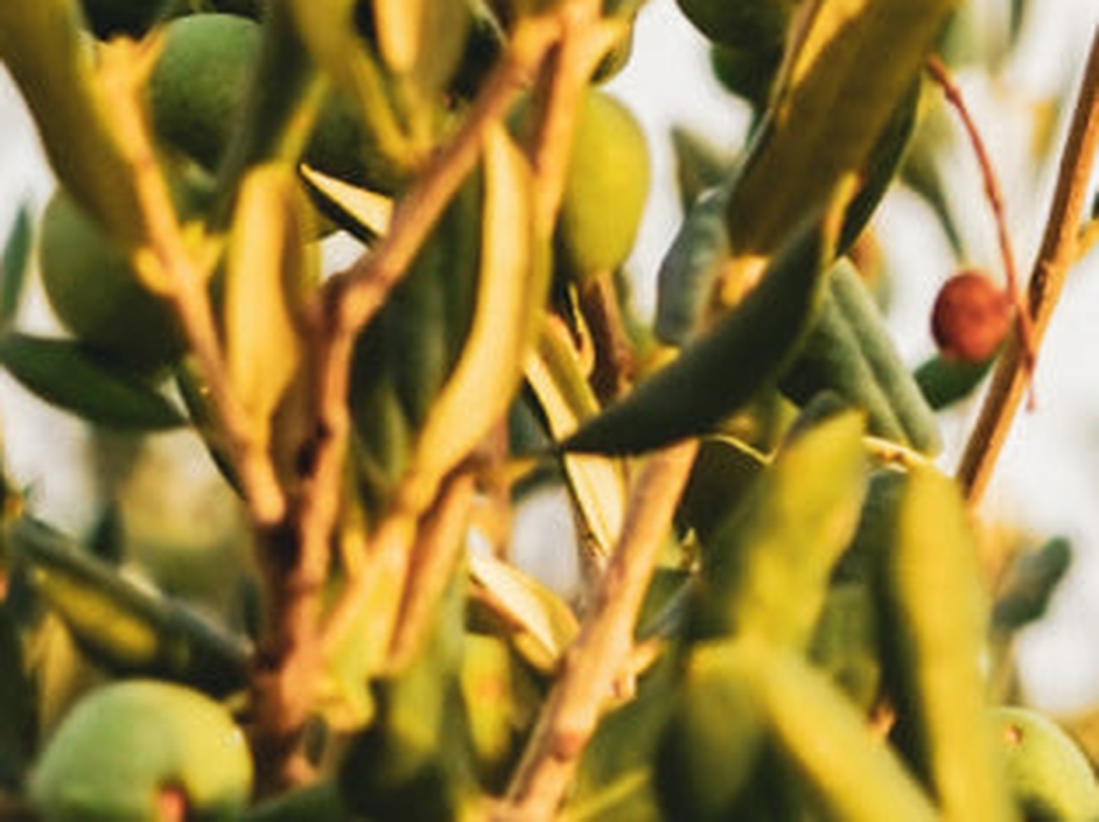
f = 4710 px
depth of the thin twig at column 995, row 208:
0.522 meters
camera depth of the point at column 981, row 313:
0.646 meters
farther item, the point at column 456, row 288 vs the point at column 582, row 225:
the point at column 582, row 225
Euclidean distance the point at column 852, row 47 to the yellow-green leaf at column 488, row 327:
0.060 meters
estimated 3D distance, the thin twig at column 995, row 208 to the point at column 582, row 225:
0.054 meters
the yellow-green leaf at column 488, row 327 depth value:
0.412 meters
